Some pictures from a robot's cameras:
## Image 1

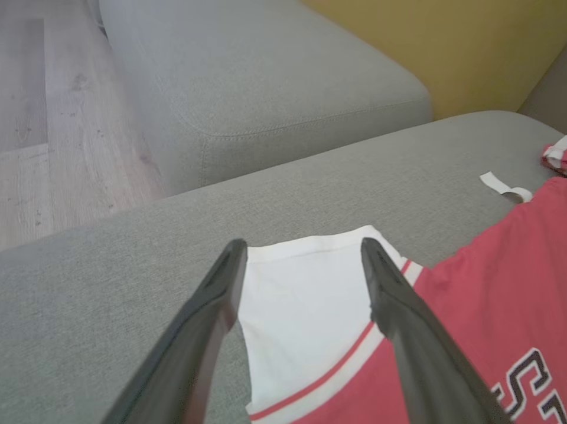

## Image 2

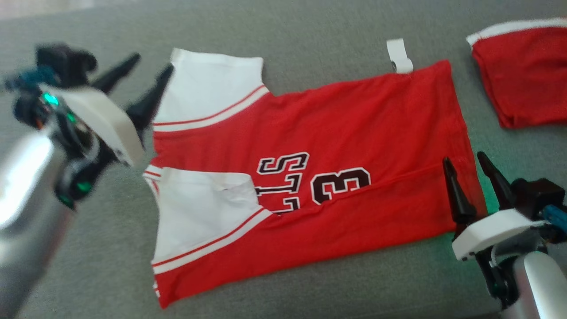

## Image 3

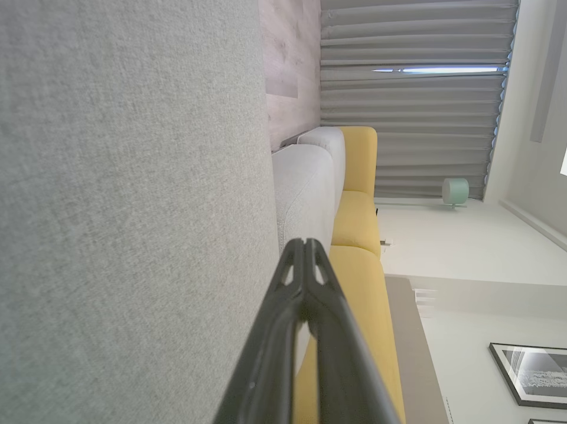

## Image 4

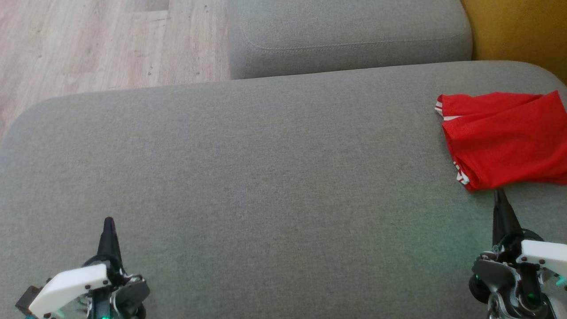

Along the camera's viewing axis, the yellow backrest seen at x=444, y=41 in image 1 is 23.8 inches out.
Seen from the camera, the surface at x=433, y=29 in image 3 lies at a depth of 117.0 inches.
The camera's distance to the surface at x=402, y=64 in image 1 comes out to 27.6 inches.
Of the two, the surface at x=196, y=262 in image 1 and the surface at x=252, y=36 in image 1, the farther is the surface at x=252, y=36 in image 1.
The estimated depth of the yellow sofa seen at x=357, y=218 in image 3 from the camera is 83.5 inches.
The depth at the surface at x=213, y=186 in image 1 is 12.6 inches.
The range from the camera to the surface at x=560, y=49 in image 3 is 98.0 inches.
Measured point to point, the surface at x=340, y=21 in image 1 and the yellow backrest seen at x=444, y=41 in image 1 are 14.3 inches apart.
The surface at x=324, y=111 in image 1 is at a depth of 19.2 inches.
